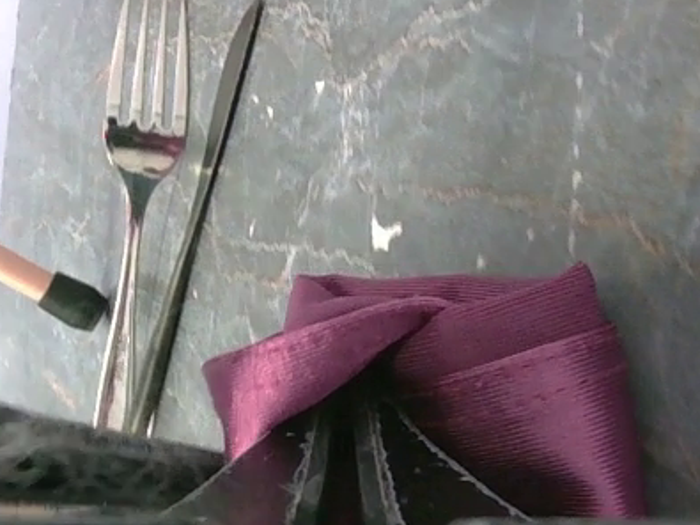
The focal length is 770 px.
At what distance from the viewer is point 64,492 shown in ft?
0.374

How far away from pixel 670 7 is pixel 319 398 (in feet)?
0.244

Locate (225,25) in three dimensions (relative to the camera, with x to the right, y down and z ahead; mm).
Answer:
(-38, -72, 236)

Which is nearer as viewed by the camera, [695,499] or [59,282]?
[695,499]

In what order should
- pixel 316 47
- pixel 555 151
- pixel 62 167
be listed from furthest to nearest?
pixel 62 167 → pixel 316 47 → pixel 555 151

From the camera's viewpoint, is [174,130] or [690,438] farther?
[174,130]

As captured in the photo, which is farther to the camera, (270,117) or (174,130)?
(174,130)

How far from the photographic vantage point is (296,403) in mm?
115

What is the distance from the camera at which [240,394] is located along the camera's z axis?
0.395ft

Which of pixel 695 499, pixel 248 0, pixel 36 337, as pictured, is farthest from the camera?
pixel 36 337

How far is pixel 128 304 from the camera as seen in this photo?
29.8 centimetres

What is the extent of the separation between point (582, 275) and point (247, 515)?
59 millimetres

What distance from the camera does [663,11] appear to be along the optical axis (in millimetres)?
107

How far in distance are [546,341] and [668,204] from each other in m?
0.025

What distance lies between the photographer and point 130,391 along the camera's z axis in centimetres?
29.3

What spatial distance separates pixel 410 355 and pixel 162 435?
0.181 m

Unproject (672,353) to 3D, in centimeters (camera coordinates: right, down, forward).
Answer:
(4.4, 1.2, 10.3)

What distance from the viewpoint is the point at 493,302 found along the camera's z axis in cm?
11.0

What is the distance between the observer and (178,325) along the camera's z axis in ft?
0.862

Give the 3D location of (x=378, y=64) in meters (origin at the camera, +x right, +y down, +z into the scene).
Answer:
(0.006, -0.042, 0.166)

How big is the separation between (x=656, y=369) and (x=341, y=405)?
4.6 centimetres

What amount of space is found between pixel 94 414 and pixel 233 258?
16.7cm

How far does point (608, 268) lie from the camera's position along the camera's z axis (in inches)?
4.45
